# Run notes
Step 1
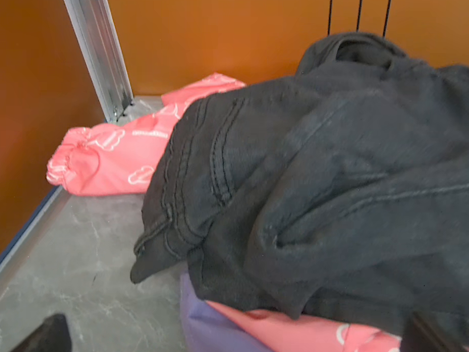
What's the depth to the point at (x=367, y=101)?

8.9 inches

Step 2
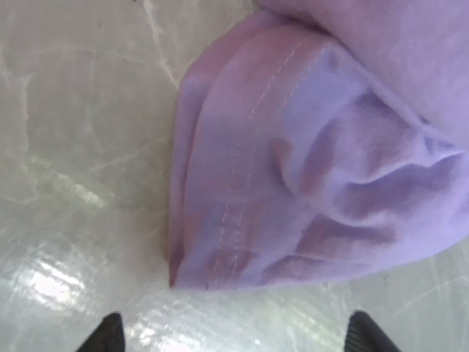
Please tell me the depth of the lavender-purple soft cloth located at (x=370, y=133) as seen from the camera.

4.5 inches

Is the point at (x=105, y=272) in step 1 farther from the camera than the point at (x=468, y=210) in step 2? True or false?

true

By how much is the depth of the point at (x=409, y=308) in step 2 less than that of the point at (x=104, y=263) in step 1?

7.2 inches

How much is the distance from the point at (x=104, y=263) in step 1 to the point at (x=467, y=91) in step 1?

13.7 inches

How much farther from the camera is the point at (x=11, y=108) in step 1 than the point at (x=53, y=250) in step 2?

10.6 inches

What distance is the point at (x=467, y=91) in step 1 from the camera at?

10.8 inches

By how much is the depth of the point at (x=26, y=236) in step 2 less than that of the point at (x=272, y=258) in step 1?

2.2 inches

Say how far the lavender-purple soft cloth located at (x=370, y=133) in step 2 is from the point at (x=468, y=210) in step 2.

2.0 inches

